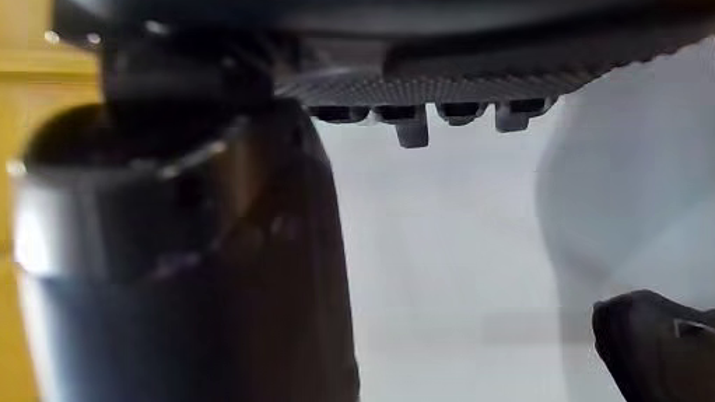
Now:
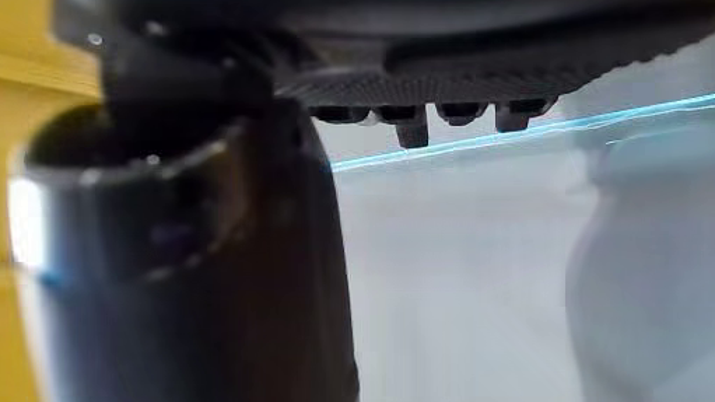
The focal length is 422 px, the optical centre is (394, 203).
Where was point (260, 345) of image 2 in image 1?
on the gripper
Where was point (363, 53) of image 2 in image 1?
on the gripper
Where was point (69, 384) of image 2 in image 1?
on the gripper
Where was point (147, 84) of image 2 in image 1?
on the gripper
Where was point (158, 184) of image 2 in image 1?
on the gripper
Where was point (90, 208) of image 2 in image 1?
on the gripper
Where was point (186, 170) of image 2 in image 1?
on the gripper
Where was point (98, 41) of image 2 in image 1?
on the gripper
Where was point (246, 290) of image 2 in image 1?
on the gripper
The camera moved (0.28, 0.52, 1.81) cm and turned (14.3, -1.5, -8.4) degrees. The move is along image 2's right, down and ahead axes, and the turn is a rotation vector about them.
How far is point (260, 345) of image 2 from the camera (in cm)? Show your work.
In image 1: it moves with the camera, so can't triangulate
Depth: about 5.3 cm
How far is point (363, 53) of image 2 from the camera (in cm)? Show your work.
In image 1: it moves with the camera, so can't triangulate
Depth: about 5.6 cm
